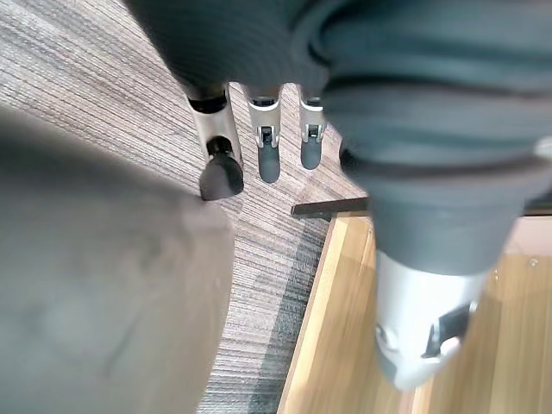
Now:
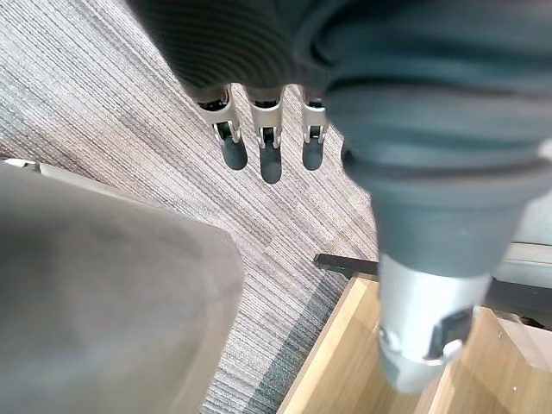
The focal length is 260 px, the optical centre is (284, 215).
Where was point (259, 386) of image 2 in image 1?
[270, 342]
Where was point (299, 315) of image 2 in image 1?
[290, 268]
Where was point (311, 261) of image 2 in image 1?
[289, 215]
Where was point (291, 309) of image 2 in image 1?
[280, 265]
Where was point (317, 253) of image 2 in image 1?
[293, 205]
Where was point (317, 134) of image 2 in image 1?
on the gripper
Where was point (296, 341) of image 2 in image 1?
[293, 292]
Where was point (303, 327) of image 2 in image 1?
[296, 278]
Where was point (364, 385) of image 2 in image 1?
[364, 312]
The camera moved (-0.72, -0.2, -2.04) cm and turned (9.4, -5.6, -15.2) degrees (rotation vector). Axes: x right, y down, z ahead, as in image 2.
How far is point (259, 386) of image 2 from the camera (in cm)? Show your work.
In image 1: (270, 342)
Lens distortion: small
With the camera's turn undone = (270, 342) rotated by (-9.4, 5.6, 15.2) degrees = (253, 393)
Parallax in y = 393 − 386 = 7 px, too small to triangulate
Depth by eye ≈ 45.4 cm
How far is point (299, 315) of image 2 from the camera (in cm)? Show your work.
In image 1: (290, 268)
Lens distortion: small
With the camera's turn undone = (290, 268) rotated by (-9.4, 5.6, 15.2) degrees = (295, 317)
Parallax in x = 295 − 299 = -4 px, too small to triangulate
Depth by eye ≈ 49.6 cm
